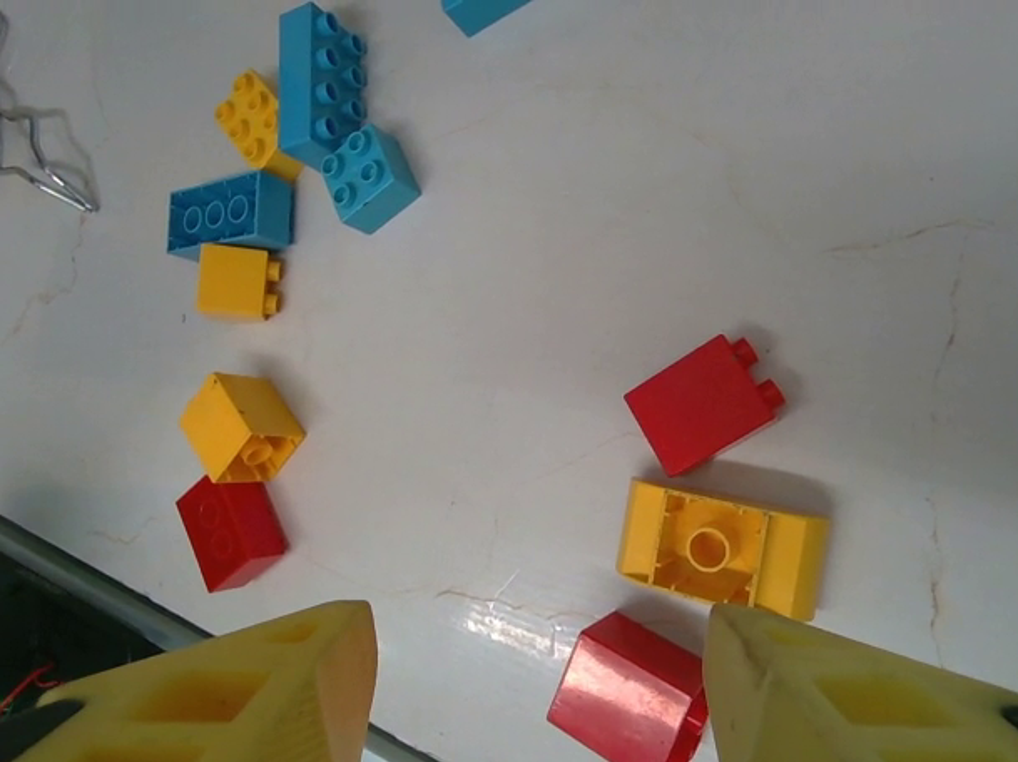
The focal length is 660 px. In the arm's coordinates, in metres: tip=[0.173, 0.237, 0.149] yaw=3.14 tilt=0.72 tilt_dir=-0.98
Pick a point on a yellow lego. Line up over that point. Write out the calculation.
Yellow lego: pixel (689, 543)
Spot straight below the gripper: (709, 551)
Gap right in the picture: about -0.006 m
Gap up in the picture: about 0.002 m
Picture right, in the arm's axes = (cos(yaw), sin(yaw)) = (cos(3.14), sin(3.14)) = (-1.000, 0.002)
Picture up, in the arm's axes = (-sin(yaw), cos(yaw)) = (-0.002, -1.000)
Move = gap right * picture right + gap up * picture up = -0.006 * (-1.000, 0.002) + 0.002 * (-0.002, -1.000) = (0.006, -0.002) m
Goal = tip + move = (0.173, 0.237) + (0.006, -0.002) = (0.179, 0.235) m
Distance to move = sqrt(0.006^2 + (-0.002)^2) = 0.006 m
Lined up before moving (within 0.02 m)? 0.006 < 0.02, so yes
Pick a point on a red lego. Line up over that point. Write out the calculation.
Red lego: pixel (629, 701)
Spot straight below the gripper: (709, 551)
Gap right in the picture: about -0.022 m
Gap up in the picture: about -0.044 m
Picture right, in the arm's axes = (cos(yaw), sin(yaw)) = (cos(3.14), sin(3.14)) = (-1.000, 0.002)
Picture up, in the arm's axes = (-sin(yaw), cos(yaw)) = (-0.002, -1.000)
Move = gap right * picture right + gap up * picture up = -0.022 * (-1.000, 0.002) + (-0.044) * (-0.002, -1.000) = (0.022, 0.044) m
Goal = tip + move = (0.173, 0.237) + (0.022, 0.044) = (0.195, 0.281) m
Distance to move = sqrt(0.022^2 + 0.044^2) = 0.049 m
Lined up before moving (within 0.02 m)? 0.049 >= 0.02, so no
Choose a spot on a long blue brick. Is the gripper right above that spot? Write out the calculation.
Long blue brick: pixel (321, 74)
Spot straight below the gripper: (709, 551)
Gap right in the picture: about -0.158 m
Gap up in the picture: about 0.194 m
Picture right, in the arm's axes = (cos(yaw), sin(yaw)) = (cos(3.14), sin(3.14)) = (-1.000, 0.002)
Picture up, in the arm's axes = (-sin(yaw), cos(yaw)) = (-0.002, -1.000)
Move = gap right * picture right + gap up * picture up = -0.158 * (-1.000, 0.002) + 0.194 * (-0.002, -1.000) = (0.158, -0.194) m
Goal = tip + move = (0.173, 0.237) + (0.158, -0.194) = (0.331, 0.043) m
Distance to move = sqrt(0.158^2 + (-0.194)^2) = 0.250 m
Lined up (within 0.02 m)? 0.250 >= 0.02, so no
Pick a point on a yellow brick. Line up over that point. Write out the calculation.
Yellow brick: pixel (246, 116)
Spot straight below the gripper: (709, 551)
Gap right in the picture: about -0.210 m
Gap up in the picture: about 0.191 m
Picture right, in the arm's axes = (cos(yaw), sin(yaw)) = (cos(3.14), sin(3.14)) = (-1.000, 0.002)
Picture up, in the arm's axes = (-sin(yaw), cos(yaw)) = (-0.002, -1.000)
Move = gap right * picture right + gap up * picture up = -0.210 * (-1.000, 0.002) + 0.191 * (-0.002, -1.000) = (0.210, -0.191) m
Goal = tip + move = (0.173, 0.237) + (0.210, -0.191) = (0.383, 0.046) m
Distance to move = sqrt(0.210^2 + (-0.191)^2) = 0.284 m
Lined up before moving (within 0.02 m)? 0.284 >= 0.02, so no
